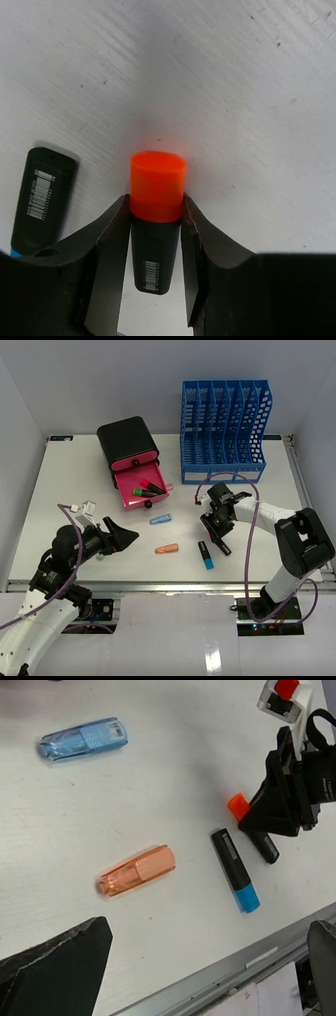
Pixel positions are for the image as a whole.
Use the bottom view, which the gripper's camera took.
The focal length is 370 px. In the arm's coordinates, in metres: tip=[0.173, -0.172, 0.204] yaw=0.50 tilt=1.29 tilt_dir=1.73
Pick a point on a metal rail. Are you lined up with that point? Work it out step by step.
Metal rail: at (209, 981)
Spot straight below the gripper: (20, 949)
Offset right in the image ~ 0.202 m
Offset up in the image ~ -0.023 m
Image right, in the arm's axes = (cos(yaw), sin(yaw)) = (cos(0.50), sin(0.50)) = (0.878, 0.479)
Image up, in the arm's axes = (-sin(yaw), cos(yaw)) = (-0.479, 0.878)
Move = offset right * image right + offset up * image up = 0.202 * (0.878, 0.479) + (-0.023) * (-0.479, 0.878) = (0.188, 0.077) m
Target = tip + move = (0.173, -0.172) + (0.188, 0.077) = (0.361, -0.095) m
Length of the move = sqrt(0.188**2 + 0.077**2) = 0.203 m
Lined up (within 0.02 m)? 0.203 >= 0.02, so no
